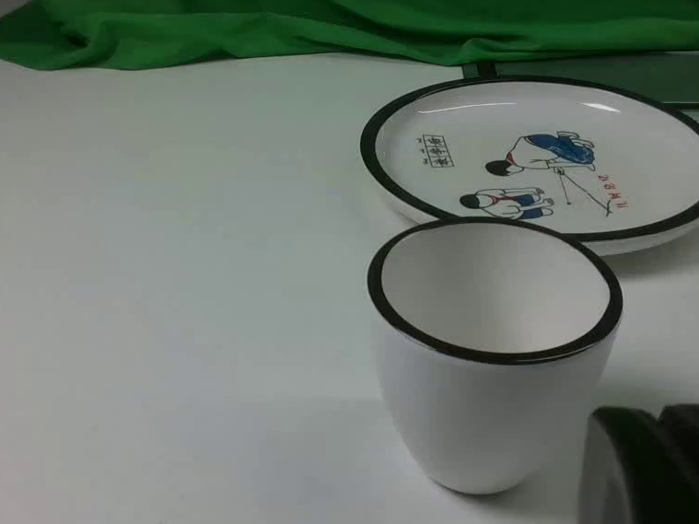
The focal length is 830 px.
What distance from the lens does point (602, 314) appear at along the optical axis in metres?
0.248

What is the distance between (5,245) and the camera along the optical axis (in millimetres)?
417

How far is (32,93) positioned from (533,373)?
46.1 centimetres

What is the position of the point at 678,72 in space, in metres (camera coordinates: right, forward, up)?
(0.228, 0.586, 0.132)

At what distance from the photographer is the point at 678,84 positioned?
57.2cm

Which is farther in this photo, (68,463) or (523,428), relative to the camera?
(68,463)

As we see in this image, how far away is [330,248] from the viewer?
413 millimetres

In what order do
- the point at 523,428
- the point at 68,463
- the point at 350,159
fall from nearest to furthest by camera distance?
the point at 523,428 → the point at 68,463 → the point at 350,159

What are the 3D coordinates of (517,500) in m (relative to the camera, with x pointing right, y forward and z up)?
(0.057, 0.286, -0.081)

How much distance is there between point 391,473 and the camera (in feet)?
0.968

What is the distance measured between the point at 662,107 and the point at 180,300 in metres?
0.301

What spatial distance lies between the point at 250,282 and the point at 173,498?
12.7 centimetres

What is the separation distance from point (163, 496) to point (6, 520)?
0.171 feet

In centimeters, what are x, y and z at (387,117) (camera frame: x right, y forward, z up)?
(2.2, 48.5, 8.4)

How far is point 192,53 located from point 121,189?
185 mm

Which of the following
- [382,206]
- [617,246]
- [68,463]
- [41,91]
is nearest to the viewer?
[68,463]

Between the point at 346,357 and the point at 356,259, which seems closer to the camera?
the point at 346,357

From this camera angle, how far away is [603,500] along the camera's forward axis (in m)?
0.107

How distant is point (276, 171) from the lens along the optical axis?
0.477 metres

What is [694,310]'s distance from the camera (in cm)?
37.2

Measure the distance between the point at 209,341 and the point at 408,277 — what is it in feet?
0.380

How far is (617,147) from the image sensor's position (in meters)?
0.483

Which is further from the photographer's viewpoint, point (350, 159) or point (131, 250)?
point (350, 159)
